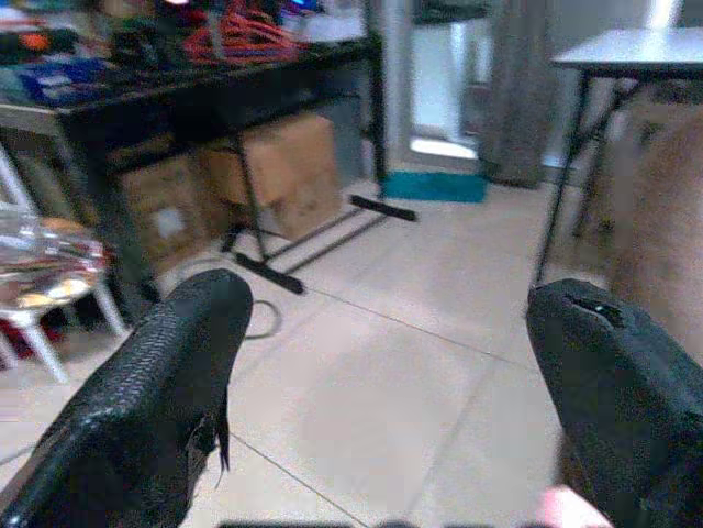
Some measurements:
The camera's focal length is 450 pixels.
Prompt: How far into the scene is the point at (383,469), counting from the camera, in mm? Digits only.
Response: 947

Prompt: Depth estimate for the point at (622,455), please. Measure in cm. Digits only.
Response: 7.0

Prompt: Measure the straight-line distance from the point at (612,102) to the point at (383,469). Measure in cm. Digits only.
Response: 99.4

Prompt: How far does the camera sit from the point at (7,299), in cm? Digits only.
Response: 106.1

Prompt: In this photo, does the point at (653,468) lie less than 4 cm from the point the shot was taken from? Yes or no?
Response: No.

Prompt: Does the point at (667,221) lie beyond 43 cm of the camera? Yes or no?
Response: Yes.

